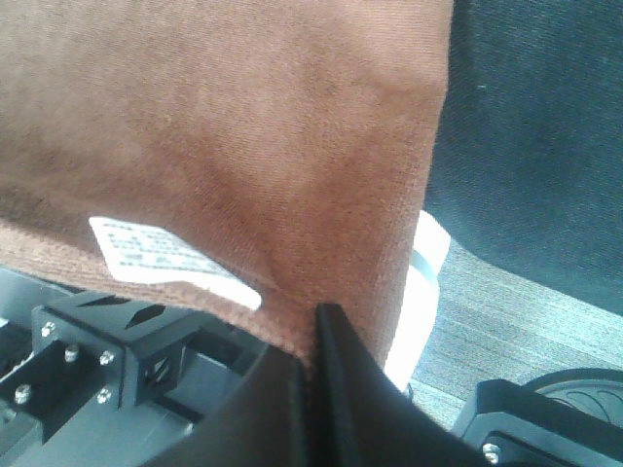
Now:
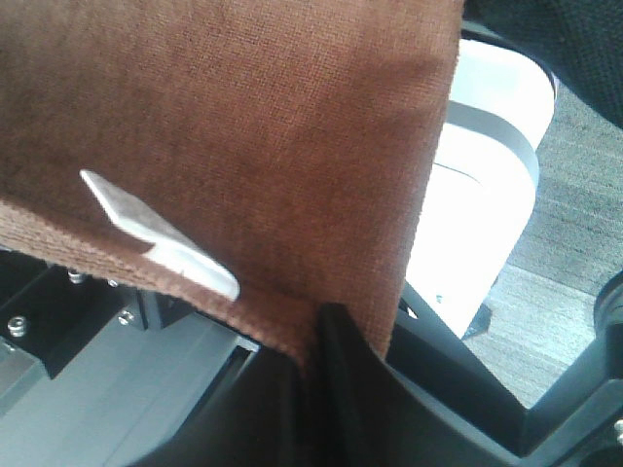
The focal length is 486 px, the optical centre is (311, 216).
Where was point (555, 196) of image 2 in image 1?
[458, 318]
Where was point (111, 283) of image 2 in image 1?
[101, 360]
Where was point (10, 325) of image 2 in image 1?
[17, 392]
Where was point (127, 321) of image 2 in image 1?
[104, 399]
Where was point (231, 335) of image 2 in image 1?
[182, 423]
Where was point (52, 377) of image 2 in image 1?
[43, 442]
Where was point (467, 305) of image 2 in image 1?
hidden
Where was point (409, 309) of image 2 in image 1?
hidden
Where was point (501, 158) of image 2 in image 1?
[411, 276]
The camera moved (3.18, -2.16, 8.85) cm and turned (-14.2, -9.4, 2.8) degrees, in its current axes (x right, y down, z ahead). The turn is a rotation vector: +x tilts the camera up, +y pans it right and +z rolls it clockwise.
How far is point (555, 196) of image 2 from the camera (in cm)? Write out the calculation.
In image 1: (458, 318)
Lens distortion: small
Without the rotation = (458, 318) rotated by (14.2, 9.4, -2.8) degrees = (549, 189)
Shift in y = 189 - 196 = -7 px, too small to triangulate
Depth ~ 103.1 cm
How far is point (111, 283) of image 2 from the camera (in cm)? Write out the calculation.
In image 1: (101, 360)
Lens distortion: small
Without the rotation = (101, 360) rotated by (14.2, 9.4, -2.8) degrees = (201, 238)
Shift in x = 201 - 111 = 90 px
Pixels from centre = 201 - 311 = -110 px
Depth = (focal length * move right - pixels from centre * move ahead) / shift = (486 * 3.18 - (-110) * 8.85) / 90 = (1545.48 - (-973.5)) / 90 = 2518.98 / 90 = 28.0 cm
